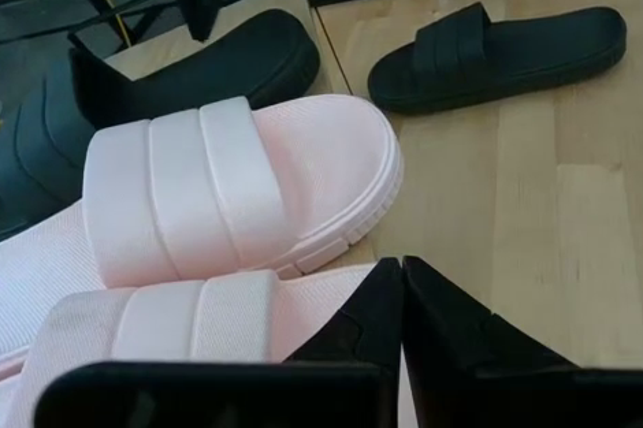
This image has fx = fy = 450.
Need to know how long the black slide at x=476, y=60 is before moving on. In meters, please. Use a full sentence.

The actual length of the black slide at x=476, y=60 is close to 0.234m.

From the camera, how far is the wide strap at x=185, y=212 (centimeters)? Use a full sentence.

Relative to the camera, the wide strap at x=185, y=212 sits at a depth of 16.7cm.

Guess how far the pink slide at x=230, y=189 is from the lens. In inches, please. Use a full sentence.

From where the picture was taken, the pink slide at x=230, y=189 is about 6.6in away.

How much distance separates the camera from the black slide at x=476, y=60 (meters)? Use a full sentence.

The black slide at x=476, y=60 lies at roughly 0.387m from the camera.

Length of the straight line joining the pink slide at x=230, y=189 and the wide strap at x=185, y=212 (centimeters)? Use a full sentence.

The real-world distance between the pink slide at x=230, y=189 and the wide strap at x=185, y=212 is approximately 1.9cm.

